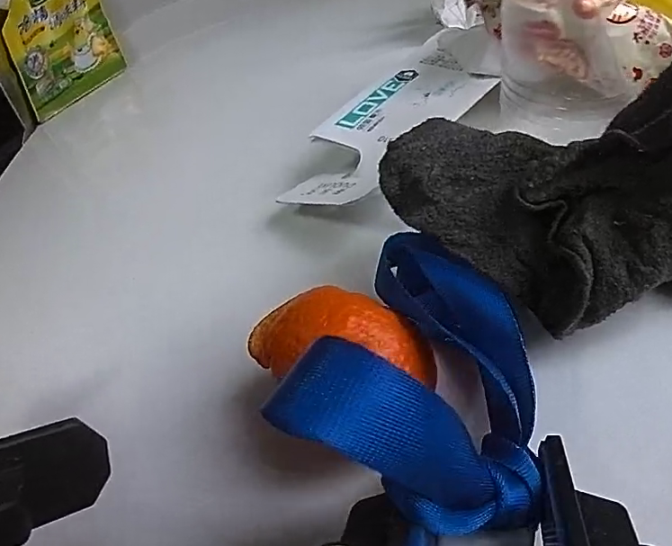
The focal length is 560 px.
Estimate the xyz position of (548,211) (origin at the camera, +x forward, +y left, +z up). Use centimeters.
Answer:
(13.9, -5.5, 1.7)

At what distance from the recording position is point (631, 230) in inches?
4.81

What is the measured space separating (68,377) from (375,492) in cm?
15.1

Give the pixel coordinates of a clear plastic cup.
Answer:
[557,22]

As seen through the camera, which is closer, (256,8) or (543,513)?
(543,513)

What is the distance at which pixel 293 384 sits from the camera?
93 millimetres

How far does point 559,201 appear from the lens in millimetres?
135

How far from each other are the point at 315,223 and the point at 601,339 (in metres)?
0.122

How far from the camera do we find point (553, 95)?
0.690 ft

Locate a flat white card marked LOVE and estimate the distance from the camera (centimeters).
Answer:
[386,103], 22.9 centimeters

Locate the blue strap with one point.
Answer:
[435,409]

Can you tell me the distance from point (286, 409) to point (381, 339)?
3.8 centimetres

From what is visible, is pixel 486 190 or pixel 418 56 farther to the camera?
pixel 418 56

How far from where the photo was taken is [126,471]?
169 millimetres

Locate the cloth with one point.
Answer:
[620, 175]

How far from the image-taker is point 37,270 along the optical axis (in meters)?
0.298

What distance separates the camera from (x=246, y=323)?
0.196m

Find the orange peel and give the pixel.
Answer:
(350, 333)

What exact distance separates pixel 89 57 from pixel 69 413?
0.484m

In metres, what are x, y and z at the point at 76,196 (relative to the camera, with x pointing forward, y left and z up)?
(0.348, 0.181, 0.054)

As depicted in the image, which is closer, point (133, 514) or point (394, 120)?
point (133, 514)

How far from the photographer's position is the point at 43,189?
0.393 meters
